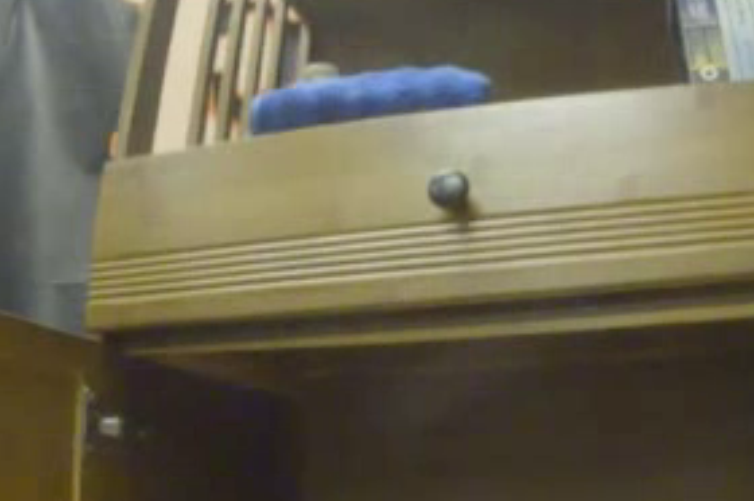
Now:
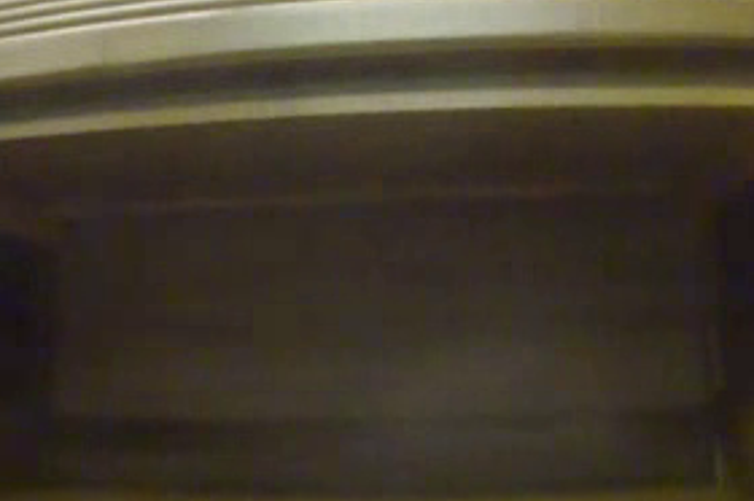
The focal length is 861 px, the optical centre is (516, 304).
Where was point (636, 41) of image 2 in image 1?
[733, 278]
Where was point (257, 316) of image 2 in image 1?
[470, 451]
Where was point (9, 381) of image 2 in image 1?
out of view
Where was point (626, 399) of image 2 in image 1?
out of view
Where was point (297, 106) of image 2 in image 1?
[524, 326]
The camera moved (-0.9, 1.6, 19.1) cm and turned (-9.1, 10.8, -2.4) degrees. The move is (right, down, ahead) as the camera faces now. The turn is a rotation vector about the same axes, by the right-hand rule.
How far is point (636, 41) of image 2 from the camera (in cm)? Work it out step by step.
Match in image 1: (733, 278)
Lens distortion: too large to triangulate
Estimated depth ≈ 29.1 cm
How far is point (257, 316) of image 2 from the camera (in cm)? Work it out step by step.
Match in image 1: (470, 451)
Lens distortion: too large to triangulate
Estimated depth ≈ 64.0 cm
